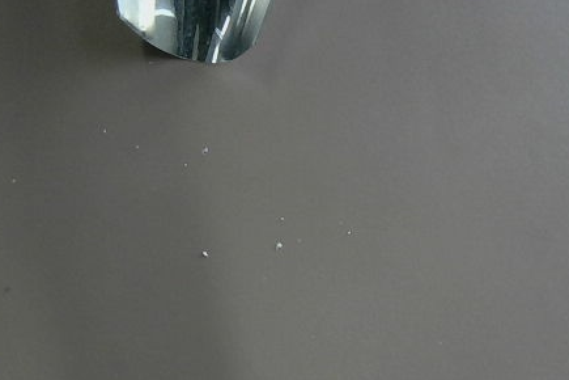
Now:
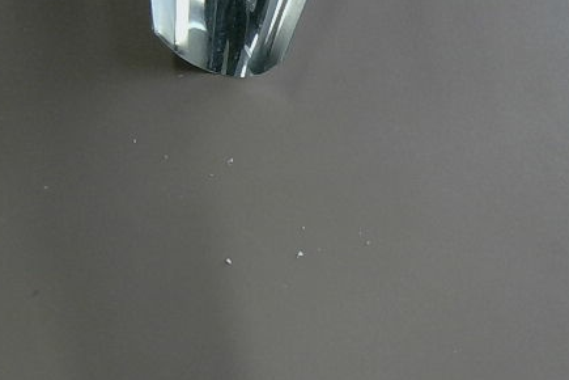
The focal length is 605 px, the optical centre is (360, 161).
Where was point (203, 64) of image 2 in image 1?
[173, 50]
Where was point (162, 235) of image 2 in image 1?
[136, 228]
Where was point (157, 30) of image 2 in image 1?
[123, 16]
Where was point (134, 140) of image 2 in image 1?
[103, 131]
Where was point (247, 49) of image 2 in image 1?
[219, 33]
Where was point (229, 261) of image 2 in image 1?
[206, 253]
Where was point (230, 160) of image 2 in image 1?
[205, 150]
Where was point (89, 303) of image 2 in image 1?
[62, 299]
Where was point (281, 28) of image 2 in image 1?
[253, 10]
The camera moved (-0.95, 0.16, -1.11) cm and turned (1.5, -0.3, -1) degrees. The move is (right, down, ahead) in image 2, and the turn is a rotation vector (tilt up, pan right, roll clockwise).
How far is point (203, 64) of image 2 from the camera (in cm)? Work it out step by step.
In image 1: (173, 50)
Lens distortion: small
Without the rotation = (173, 50) rotated by (-1.5, 0.3, 1) degrees = (179, 63)
Parallax in x = 179 - 203 = -24 px
Pixels from centre = 179 - 360 = -181 px
Depth = (focal length * move right - pixels from centre * move ahead) / parallax = (605 * (-0.95) - (-181) * (-1.11)) / (-24) = (-574.75 - 200.91) / (-24) = -775.66 / (-24) = 32.3 cm
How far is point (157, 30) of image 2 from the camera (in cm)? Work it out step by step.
In image 1: (123, 16)
Lens distortion: small
Without the rotation = (123, 16) rotated by (-1.5, 0.3, 1) degrees = (130, 29)
Parallax in x = 130 - 157 = -27 px
Pixels from centre = 130 - 360 = -230 px
Depth = (focal length * move right - pixels from centre * move ahead) / parallax = (605 * (-0.95) - (-230) * (-1.11)) / (-27) = (-574.75 - 255.3) / (-27) = -830.05 / (-27) = 30.7 cm
